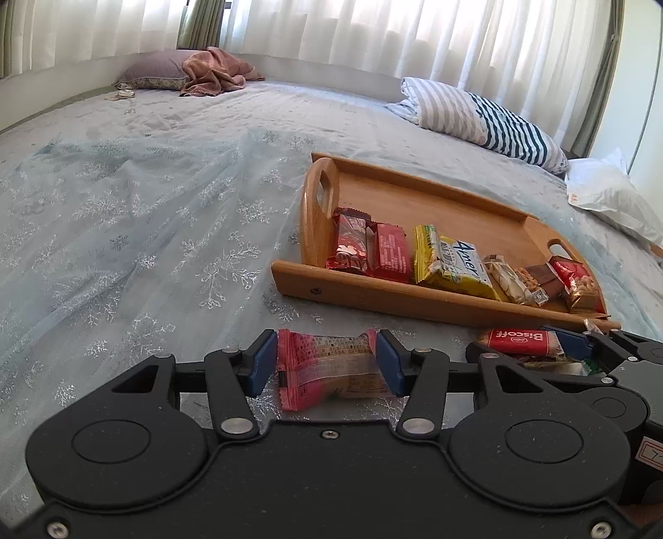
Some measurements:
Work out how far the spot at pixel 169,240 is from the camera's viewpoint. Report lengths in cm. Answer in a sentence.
The depth of the spot at pixel 169,240 is 21.4 centimeters.
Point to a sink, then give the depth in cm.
I don't see a sink.
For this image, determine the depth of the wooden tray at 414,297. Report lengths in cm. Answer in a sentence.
The camera depth at the wooden tray at 414,297 is 20.8 centimeters.
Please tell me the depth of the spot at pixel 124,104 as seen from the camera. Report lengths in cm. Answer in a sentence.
Along the camera's viewing axis, the spot at pixel 124,104 is 63.8 centimeters out.
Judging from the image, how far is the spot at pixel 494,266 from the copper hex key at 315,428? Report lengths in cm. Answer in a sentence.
I'd need a view that shows the copper hex key, and this one doesn't.
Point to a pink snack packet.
332,357
